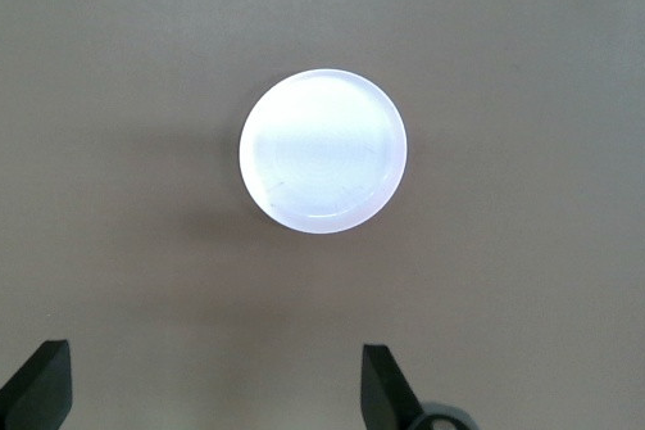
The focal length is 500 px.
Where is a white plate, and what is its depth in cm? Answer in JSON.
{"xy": [322, 146], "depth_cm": 56.2}
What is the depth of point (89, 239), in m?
0.588
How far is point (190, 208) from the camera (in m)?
0.581
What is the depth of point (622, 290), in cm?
60.9
